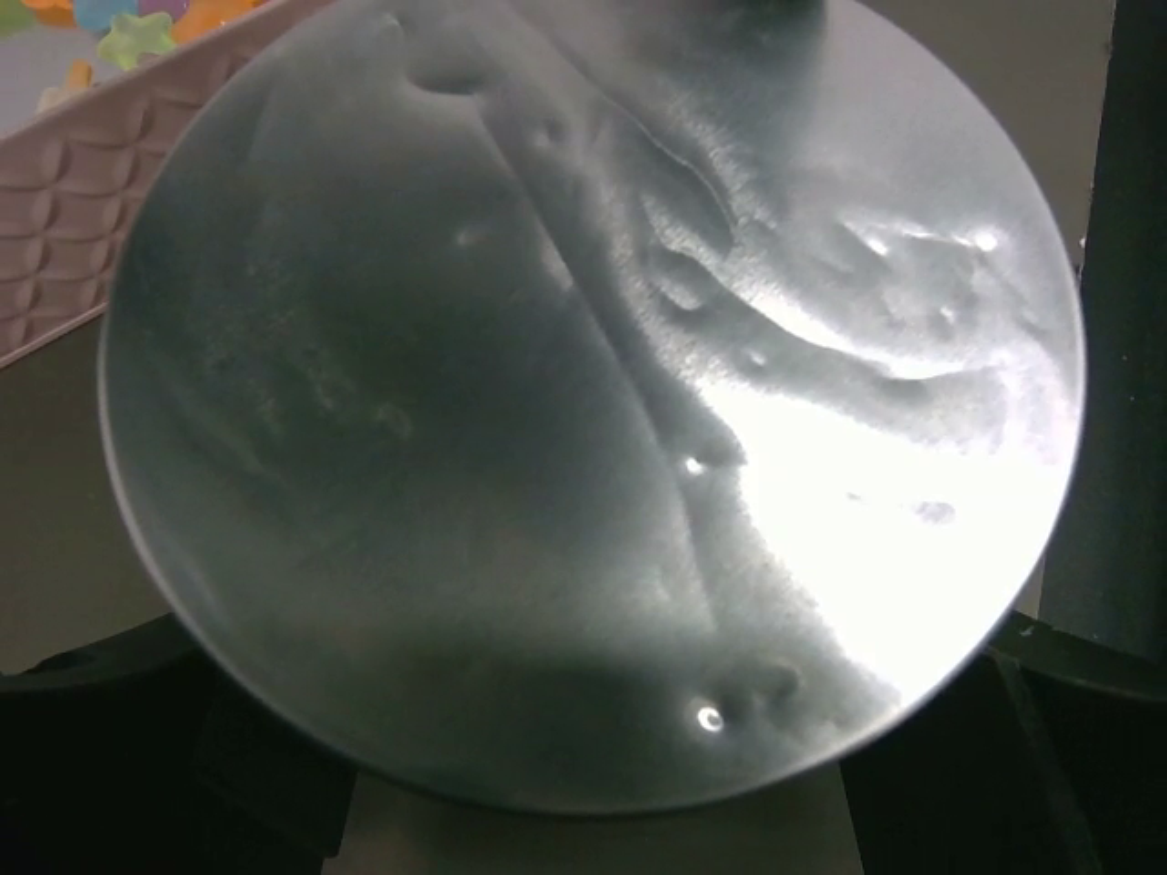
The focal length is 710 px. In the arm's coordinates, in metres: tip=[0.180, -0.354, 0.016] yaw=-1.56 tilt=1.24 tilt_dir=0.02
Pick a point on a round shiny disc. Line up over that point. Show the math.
Round shiny disc: at (593, 369)
Spot straight below the gripper: (597, 530)
Offset right in the image: about 0.002 m
Offset up in the image: about -0.006 m (measured parallel to the ground, though from here the point appears above the landing spot)
Image right, in the arm's axes = (cos(yaw), sin(yaw)) = (cos(-1.56), sin(-1.56)) = (0.011, -1.000)
Image up, in the arm's axes = (-sin(yaw), cos(yaw)) = (1.000, 0.011)
Move = offset right * image right + offset up * image up = 0.002 * (0.011, -1.000) + (-0.006) * (1.000, 0.011) = (-0.006, -0.002) m
Goal = tip + move = (0.180, -0.354) + (-0.006, -0.002) = (0.174, -0.356) m
Distance to move = sqrt((-0.006)^2 + (-0.002)^2) = 0.006 m
Lined up already (within 0.02 m)? 0.006 < 0.02, so yes
